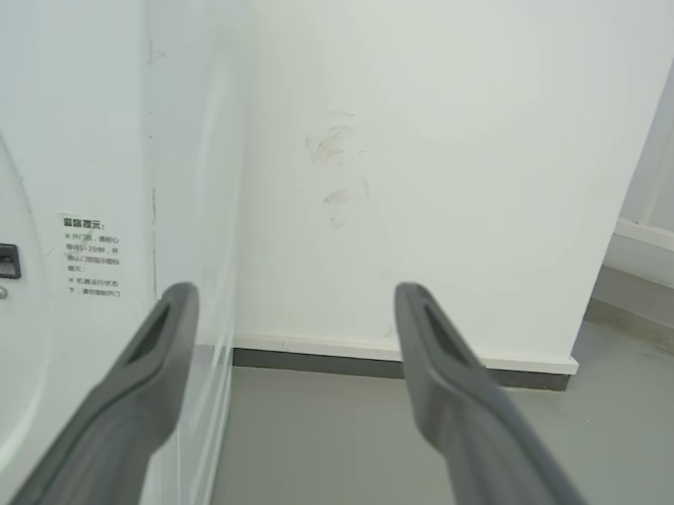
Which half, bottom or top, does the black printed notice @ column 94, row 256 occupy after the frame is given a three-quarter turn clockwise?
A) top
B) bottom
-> B) bottom
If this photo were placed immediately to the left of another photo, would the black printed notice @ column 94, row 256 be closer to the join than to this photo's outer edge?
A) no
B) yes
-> A) no
